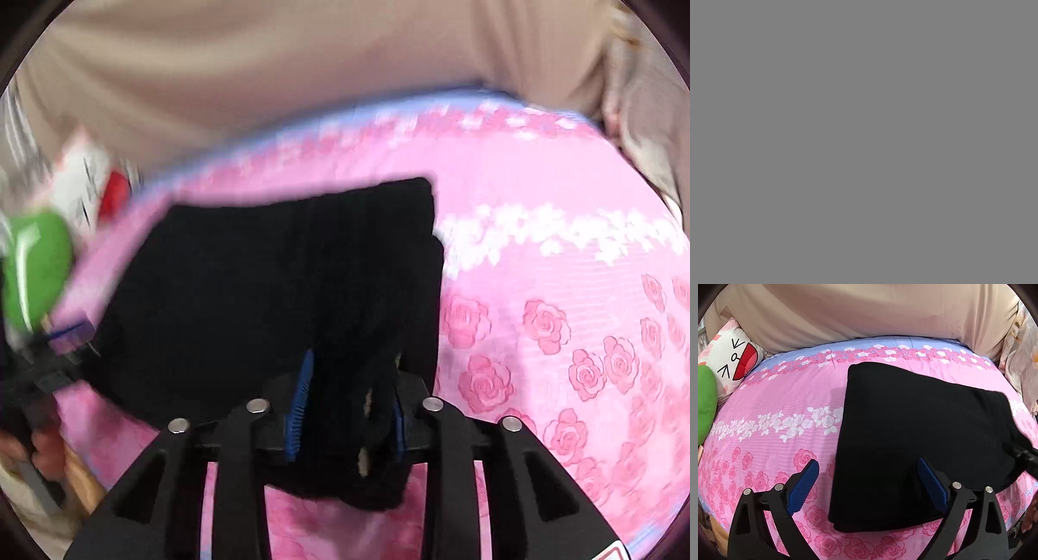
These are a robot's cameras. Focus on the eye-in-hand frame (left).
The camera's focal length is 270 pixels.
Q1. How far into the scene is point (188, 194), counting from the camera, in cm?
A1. 42.2 cm

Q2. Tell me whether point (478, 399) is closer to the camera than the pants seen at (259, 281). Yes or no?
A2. yes

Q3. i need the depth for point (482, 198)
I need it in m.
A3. 0.207 m

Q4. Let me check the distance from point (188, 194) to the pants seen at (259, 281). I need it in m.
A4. 0.385 m

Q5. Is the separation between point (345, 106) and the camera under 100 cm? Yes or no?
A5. yes

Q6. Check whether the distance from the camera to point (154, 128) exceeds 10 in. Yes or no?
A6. yes

